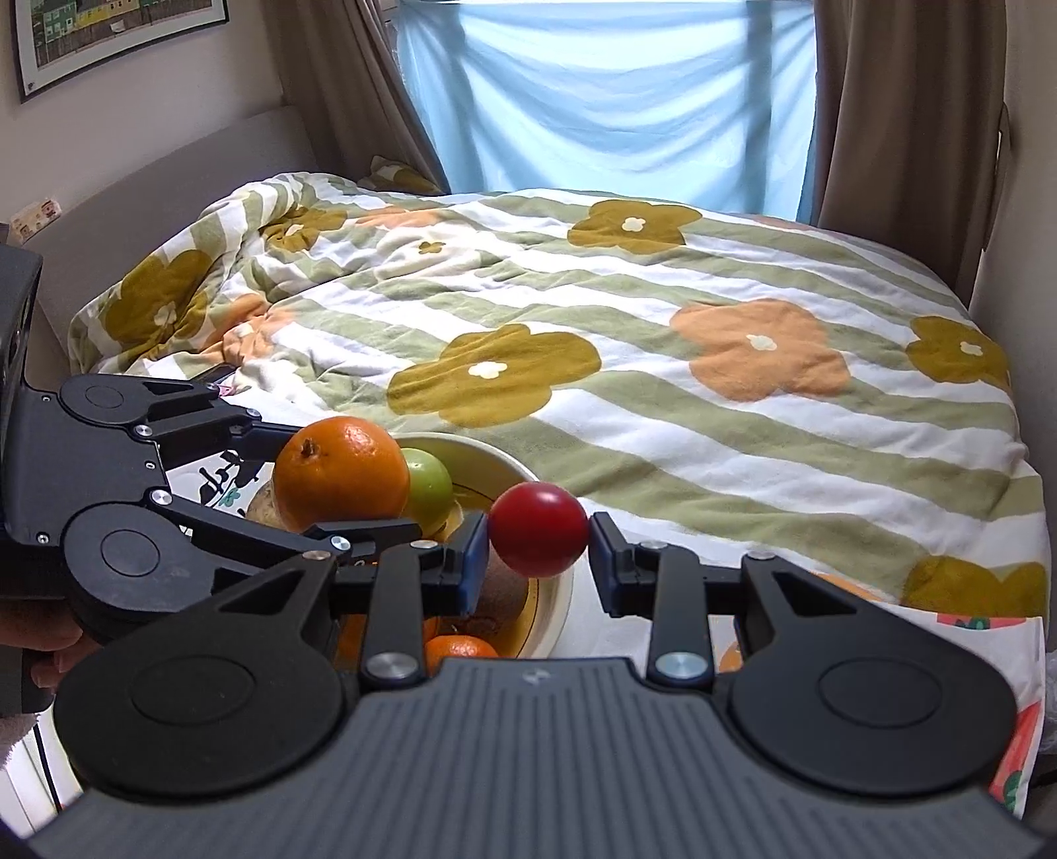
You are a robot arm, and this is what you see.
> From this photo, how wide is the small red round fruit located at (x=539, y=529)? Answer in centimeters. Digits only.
3.1
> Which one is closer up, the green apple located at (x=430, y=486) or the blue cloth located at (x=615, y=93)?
green apple
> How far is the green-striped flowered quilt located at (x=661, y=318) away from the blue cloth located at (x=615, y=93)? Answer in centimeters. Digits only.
89.4
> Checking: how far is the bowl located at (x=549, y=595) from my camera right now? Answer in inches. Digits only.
9.1
